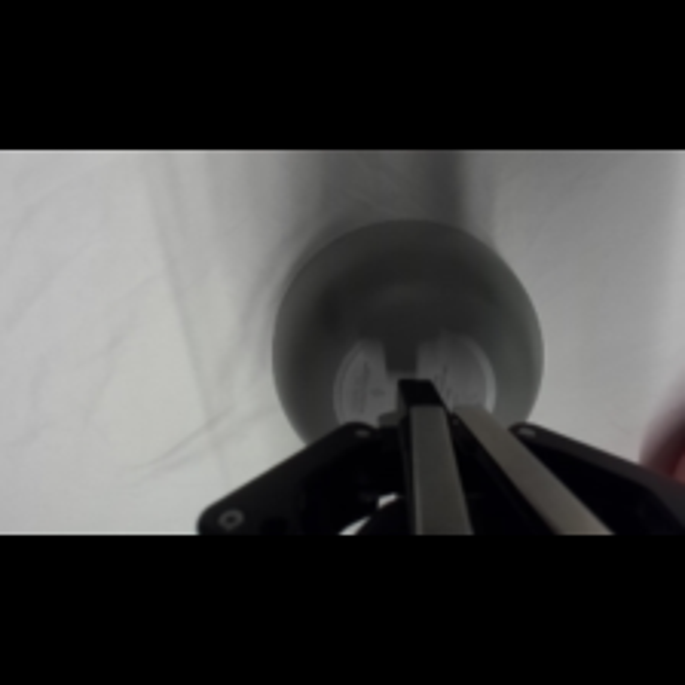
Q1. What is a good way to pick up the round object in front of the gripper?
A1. Grip it by the rim

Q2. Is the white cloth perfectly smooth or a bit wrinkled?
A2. The white cloth is a bit wrinkled.

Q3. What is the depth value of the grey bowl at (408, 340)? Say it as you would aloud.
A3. nineteen centimetres

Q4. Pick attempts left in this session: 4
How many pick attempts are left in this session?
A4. 4 pick attempts

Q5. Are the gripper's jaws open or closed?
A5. The gripper looks closed or almost closed.

